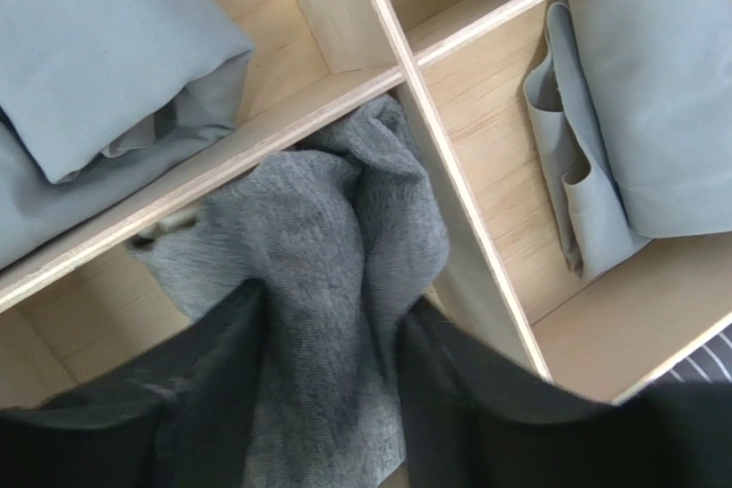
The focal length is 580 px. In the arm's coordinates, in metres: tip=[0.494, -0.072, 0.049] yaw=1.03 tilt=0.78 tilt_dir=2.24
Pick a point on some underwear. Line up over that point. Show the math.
Underwear: at (336, 230)
Spot straight below the gripper: (320, 294)
Error right in the image ≈ -0.004 m
Error up in the image ≈ 0.021 m
Image right, in the arm's axes = (cos(yaw), sin(yaw)) = (cos(1.03), sin(1.03)) = (0.515, 0.857)
Image up, in the arm's axes = (-sin(yaw), cos(yaw)) = (-0.857, 0.515)
Move = error right · image right + error up · image up = -0.004 · (0.515, 0.857) + 0.021 · (-0.857, 0.515) = (-0.020, 0.007) m
Target = tip + move = (0.494, -0.072) + (-0.020, 0.007) = (0.474, -0.065) m
Length of the move = √((-0.020)² + 0.007²) = 0.021 m
Lined up to begin with (within 0.02 m)? 0.021 ≥ 0.02, so no
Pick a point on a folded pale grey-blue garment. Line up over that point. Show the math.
Folded pale grey-blue garment: at (27, 56)
Spot straight below the gripper: (320, 294)
Error right in the image ≈ -0.062 m
Error up in the image ≈ 0.057 m
Image right, in the arm's axes = (cos(yaw), sin(yaw)) = (cos(1.03), sin(1.03)) = (0.515, 0.857)
Image up, in the arm's axes = (-sin(yaw), cos(yaw)) = (-0.857, 0.515)
Move = error right · image right + error up · image up = -0.062 · (0.515, 0.857) + 0.057 · (-0.857, 0.515) = (-0.081, -0.024) m
Target = tip + move = (0.494, -0.072) + (-0.081, -0.024) = (0.413, -0.096) m
Length of the move = √((-0.081)² + (-0.024)²) = 0.084 m
Lined up to begin with (within 0.02 m)? 0.084 ≥ 0.02, so no
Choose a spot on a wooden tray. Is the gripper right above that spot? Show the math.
Wooden tray: at (369, 35)
Spot straight below the gripper: (320, 294)
Error right in the image ≈ 0.007 m
Error up in the image ≈ 0.062 m
Image right, in the arm's axes = (cos(yaw), sin(yaw)) = (cos(1.03), sin(1.03)) = (0.515, 0.857)
Image up, in the arm's axes = (-sin(yaw), cos(yaw)) = (-0.857, 0.515)
Move = error right · image right + error up · image up = 0.007 · (0.515, 0.857) + 0.062 · (-0.857, 0.515) = (-0.050, 0.038) m
Target = tip + move = (0.494, -0.072) + (-0.050, 0.038) = (0.444, -0.034) m
Length of the move = √((-0.050)² + 0.038²) = 0.063 m
Lined up (within 0.02 m)? 0.063 ≥ 0.02, so no
